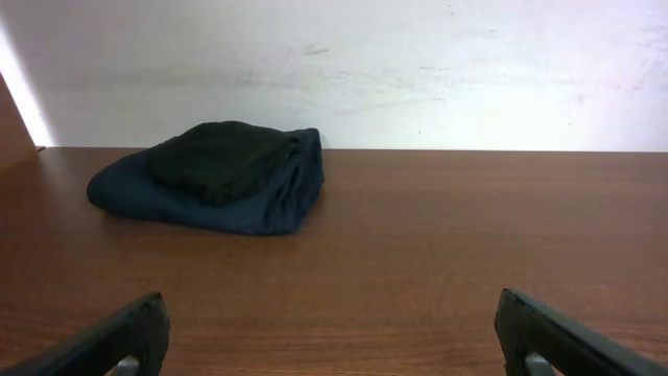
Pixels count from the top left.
left/right distance from the fingertips to the navy garment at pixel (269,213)
(in cm) No need to be exact.
Answer:
7 cm to the left.
Give the depth of the navy garment relative to the camera. (in cm) No need to be exact.
Answer:
About 40 cm.
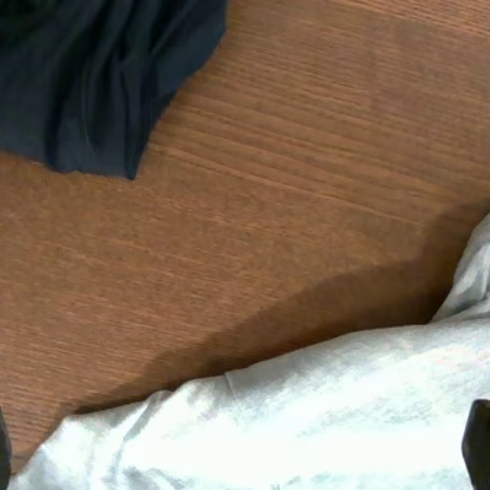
left/right distance from the fingertips to the navy garment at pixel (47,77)
(in cm) No need to be exact.
Answer:
8 cm to the left.
Give the depth of the navy garment relative to the camera. (in cm) No need to be exact.
Answer:
About 19 cm.
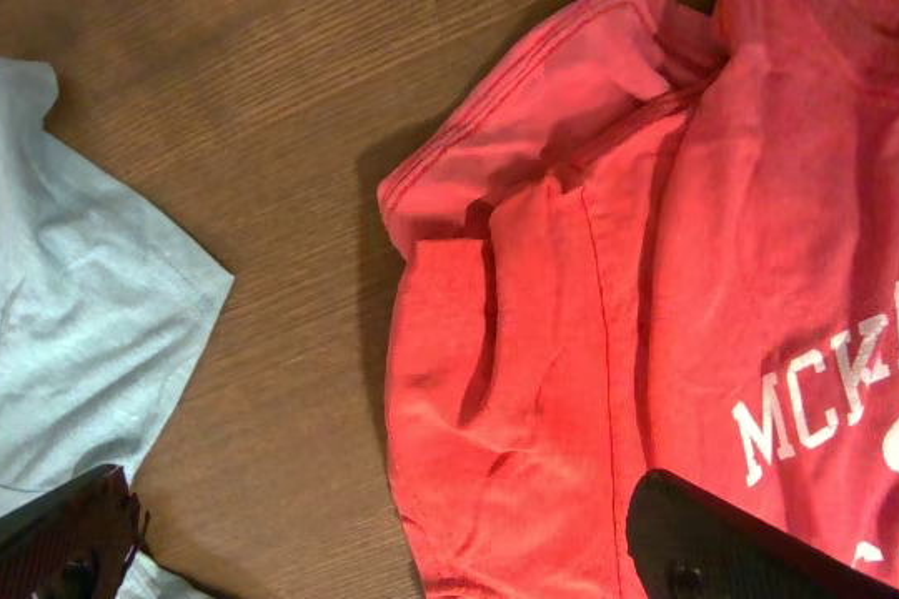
left/right distance from the fingertips to the red T-shirt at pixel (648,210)
(in cm) No need to be exact.
Answer:
12 cm to the right.
Give the depth of the red T-shirt relative to the camera. (in cm) No need to be exact.
Answer:
About 24 cm.
